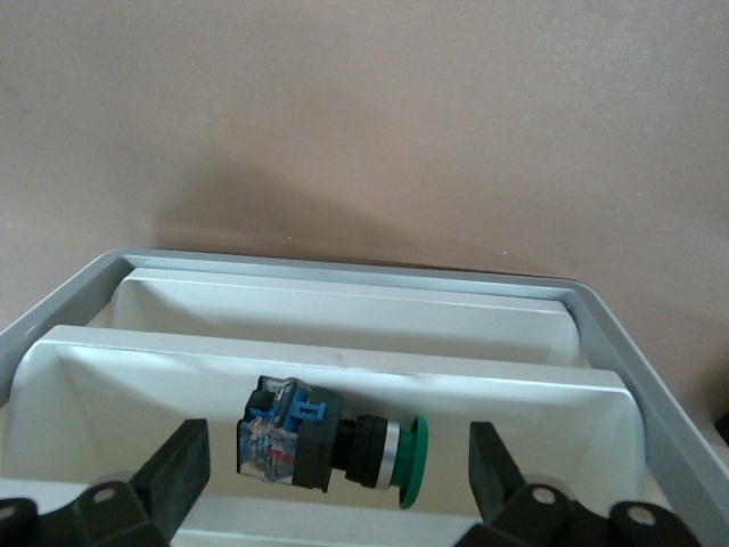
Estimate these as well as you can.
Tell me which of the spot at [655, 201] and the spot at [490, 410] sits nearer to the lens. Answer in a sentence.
From the camera's viewpoint, the closer of the spot at [655, 201] and the spot at [490, 410] is the spot at [490, 410].

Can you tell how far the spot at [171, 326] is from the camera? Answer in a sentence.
Judging by eye, the spot at [171, 326] is 10.4 inches from the camera.

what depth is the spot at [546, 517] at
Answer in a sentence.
Relative to the camera, the spot at [546, 517] sits at a depth of 3.8 inches.

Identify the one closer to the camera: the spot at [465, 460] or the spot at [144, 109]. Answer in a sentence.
Of the spot at [465, 460] and the spot at [144, 109], nearest the camera position is the spot at [465, 460].

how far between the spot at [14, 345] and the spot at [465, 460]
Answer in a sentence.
Between the spot at [14, 345] and the spot at [465, 460], the distance is 7.9 inches.

